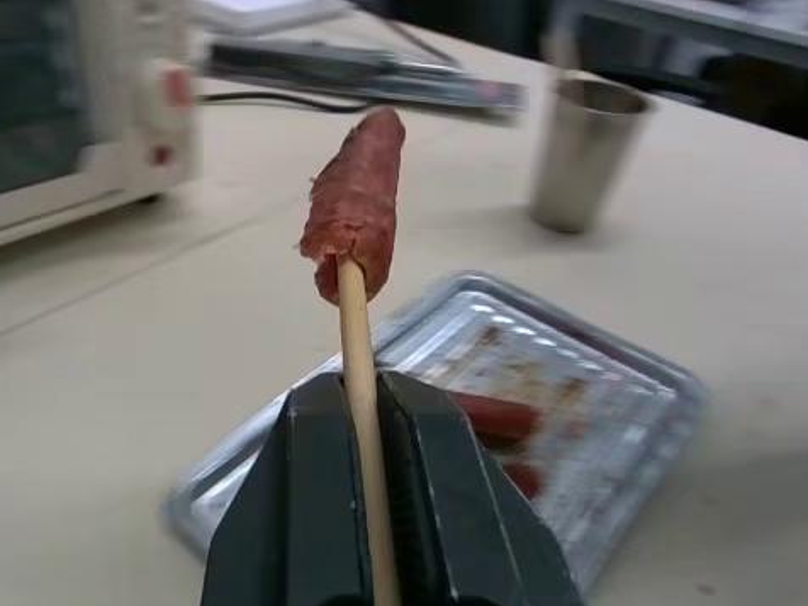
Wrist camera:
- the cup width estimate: 50 millimeters
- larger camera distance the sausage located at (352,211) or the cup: The cup
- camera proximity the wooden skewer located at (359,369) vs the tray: The wooden skewer
